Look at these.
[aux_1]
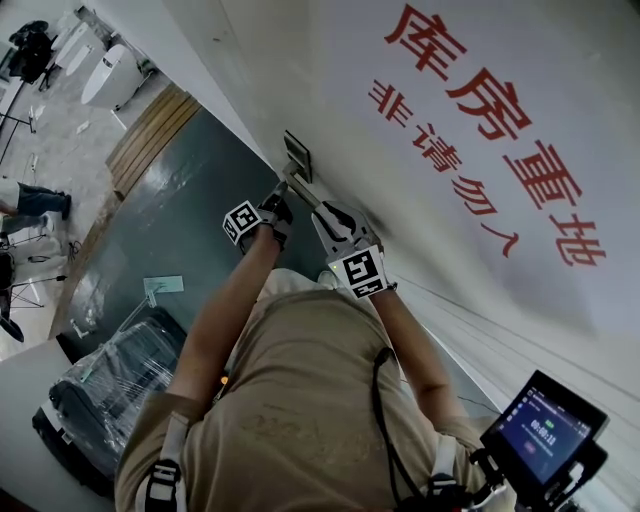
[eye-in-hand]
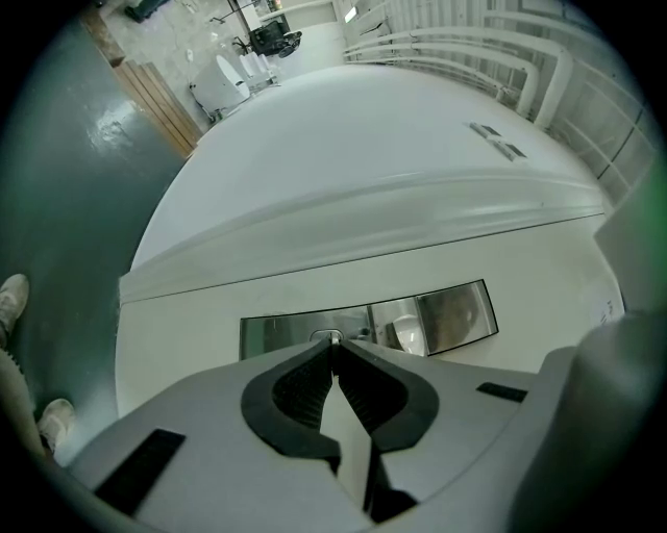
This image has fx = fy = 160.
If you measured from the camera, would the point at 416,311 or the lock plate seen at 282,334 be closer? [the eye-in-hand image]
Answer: point at 416,311
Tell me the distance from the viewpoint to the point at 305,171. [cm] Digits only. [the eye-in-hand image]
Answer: 25.8
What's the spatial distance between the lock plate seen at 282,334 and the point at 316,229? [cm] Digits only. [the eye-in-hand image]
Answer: 14.4
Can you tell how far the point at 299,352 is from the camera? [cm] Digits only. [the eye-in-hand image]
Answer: 8.2
